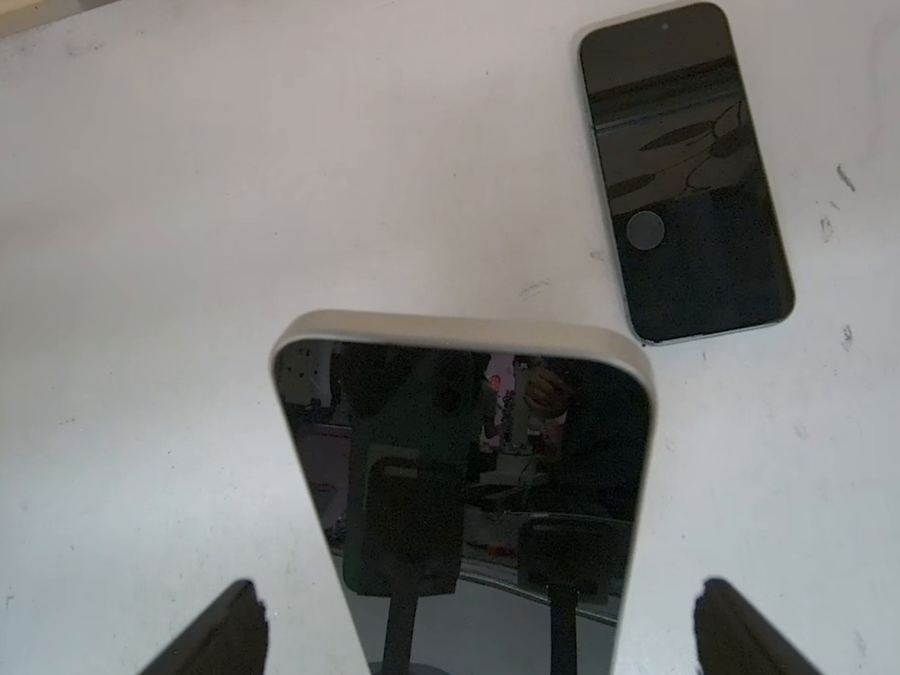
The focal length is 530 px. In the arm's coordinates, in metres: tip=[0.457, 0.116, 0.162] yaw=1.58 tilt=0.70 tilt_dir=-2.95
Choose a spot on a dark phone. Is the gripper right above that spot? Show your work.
Dark phone: at (687, 169)
Where the gripper would land: (495, 574)
Offset right in the image ≈ 0.078 m
Offset up in the image ≈ 0.144 m
Image right, in the arm's axes = (cos(yaw), sin(yaw)) = (cos(1.58), sin(1.58)) = (-0.009, 1.000)
Image up, in the arm's axes = (-sin(yaw), cos(yaw)) = (-1.000, -0.009)
Move = offset right × image right + offset up × image up = 0.078 × (-0.009, 1.000) + 0.144 × (-1.000, -0.009) = (-0.145, 0.077) m
Goal = tip + move = (0.457, 0.116) + (-0.145, 0.077) = (0.312, 0.193) m
Distance to move = √((-0.145)² + 0.077²) = 0.164 m
Lined up (within 0.02 m)? 0.164 ≥ 0.02, so no
